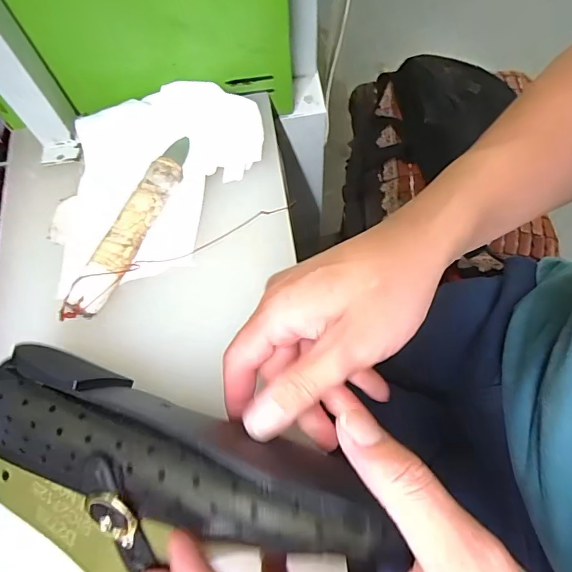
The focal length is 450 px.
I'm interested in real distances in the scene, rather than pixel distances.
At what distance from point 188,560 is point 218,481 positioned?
0.033m

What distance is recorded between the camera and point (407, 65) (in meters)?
0.622

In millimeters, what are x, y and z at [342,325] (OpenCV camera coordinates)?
(28, 20, 225)

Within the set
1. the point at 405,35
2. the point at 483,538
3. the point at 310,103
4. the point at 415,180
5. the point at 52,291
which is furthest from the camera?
the point at 405,35

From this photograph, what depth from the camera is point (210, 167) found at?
0.374 m

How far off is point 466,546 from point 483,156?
200 millimetres

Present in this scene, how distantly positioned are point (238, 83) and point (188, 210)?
0.422 ft

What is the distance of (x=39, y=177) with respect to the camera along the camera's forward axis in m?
0.379

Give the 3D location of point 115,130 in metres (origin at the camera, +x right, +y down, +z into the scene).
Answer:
(-0.145, -0.132, 0.379)

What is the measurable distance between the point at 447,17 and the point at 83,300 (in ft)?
5.507

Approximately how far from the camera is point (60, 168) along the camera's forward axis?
1.262 feet

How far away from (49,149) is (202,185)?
144mm

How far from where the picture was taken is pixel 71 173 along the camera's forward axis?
1.256 feet

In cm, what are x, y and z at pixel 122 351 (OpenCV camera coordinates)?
(-12.2, 4.9, 33.3)

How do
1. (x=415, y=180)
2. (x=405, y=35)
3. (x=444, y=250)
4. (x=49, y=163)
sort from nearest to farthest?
(x=444, y=250), (x=49, y=163), (x=415, y=180), (x=405, y=35)

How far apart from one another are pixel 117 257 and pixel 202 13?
0.199 meters

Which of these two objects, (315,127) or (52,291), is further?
(315,127)

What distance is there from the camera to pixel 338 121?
142.6 centimetres

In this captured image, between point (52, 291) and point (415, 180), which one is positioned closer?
point (52, 291)

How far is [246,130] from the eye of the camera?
37.2cm

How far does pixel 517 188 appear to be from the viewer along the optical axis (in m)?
0.255

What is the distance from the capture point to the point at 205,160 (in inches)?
14.77

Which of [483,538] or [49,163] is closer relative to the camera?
[483,538]
